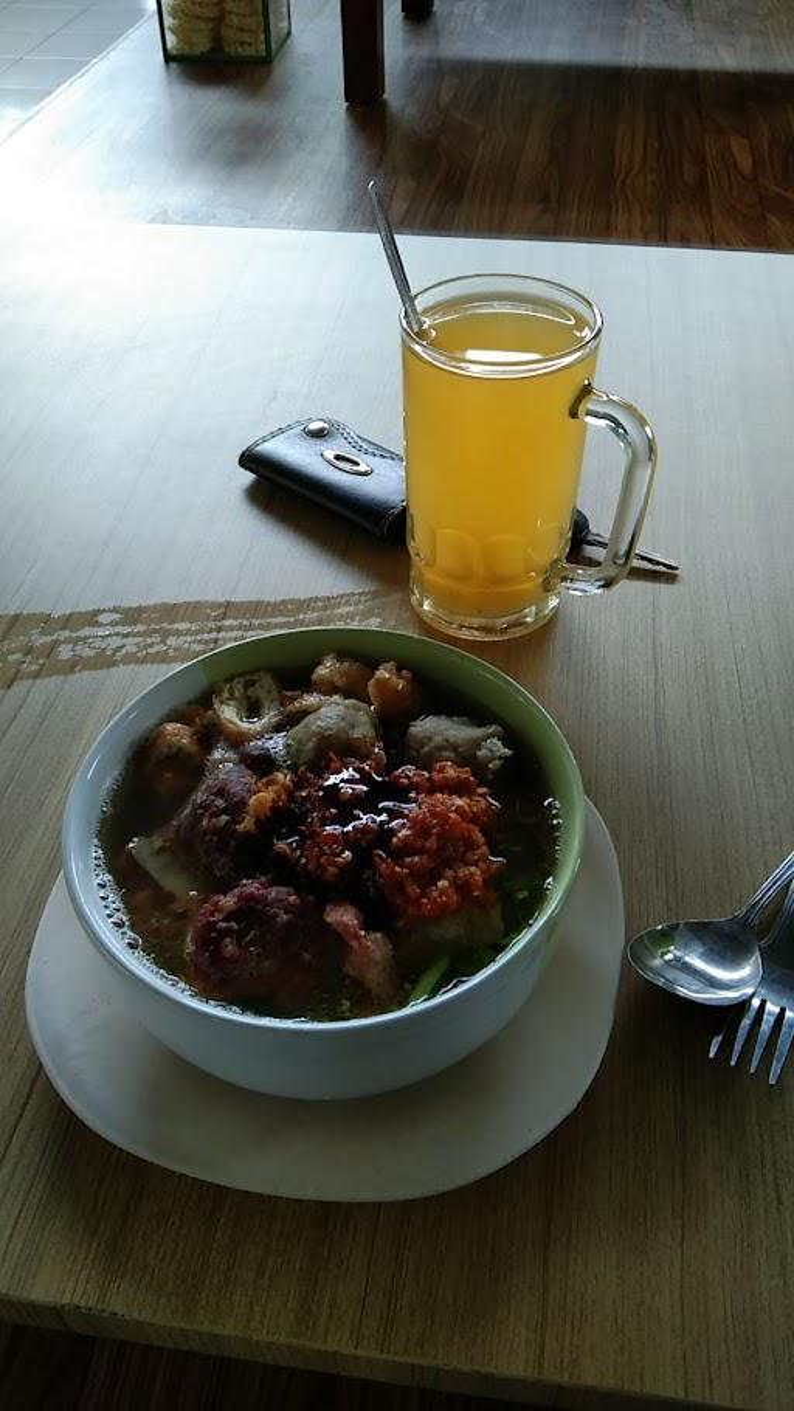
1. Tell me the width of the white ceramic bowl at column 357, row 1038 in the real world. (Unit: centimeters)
About 15.3 centimeters.
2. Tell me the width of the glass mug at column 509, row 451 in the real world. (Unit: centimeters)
About 10.3 centimeters.
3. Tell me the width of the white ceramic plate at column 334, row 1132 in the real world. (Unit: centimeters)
About 17.3 centimeters.
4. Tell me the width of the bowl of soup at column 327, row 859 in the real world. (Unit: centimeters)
About 16.9 centimeters.
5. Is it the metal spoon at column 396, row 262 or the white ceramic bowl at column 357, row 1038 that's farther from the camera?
The metal spoon.
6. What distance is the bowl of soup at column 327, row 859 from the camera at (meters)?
About 0.539 meters.
